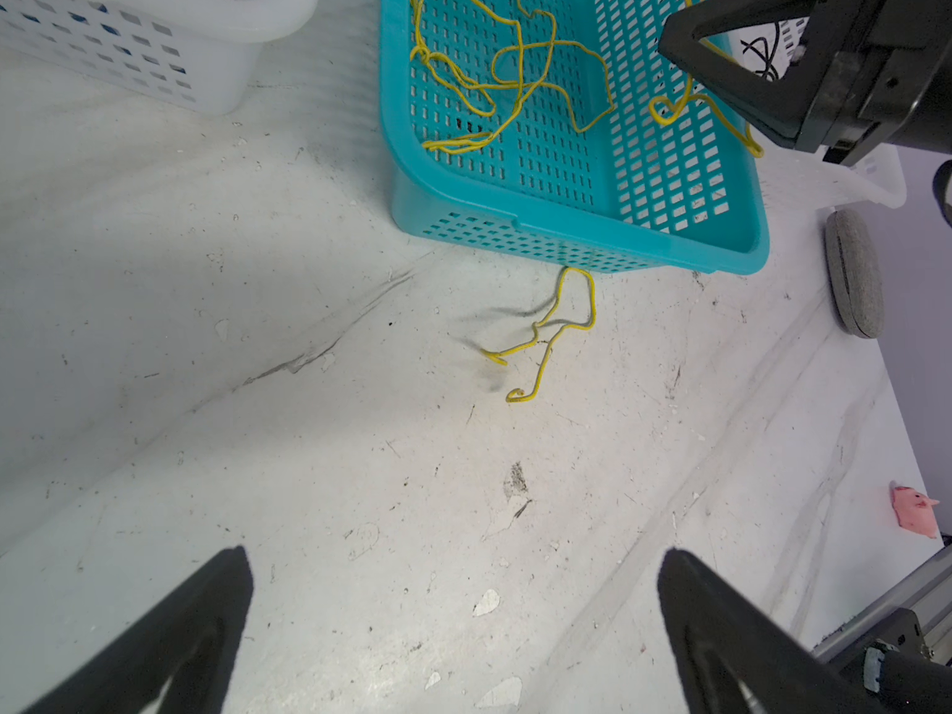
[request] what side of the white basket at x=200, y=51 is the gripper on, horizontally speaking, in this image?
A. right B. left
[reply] A.
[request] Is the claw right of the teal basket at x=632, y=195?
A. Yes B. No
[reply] B.
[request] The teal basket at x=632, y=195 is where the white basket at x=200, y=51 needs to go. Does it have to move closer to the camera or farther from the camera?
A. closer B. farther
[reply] B.
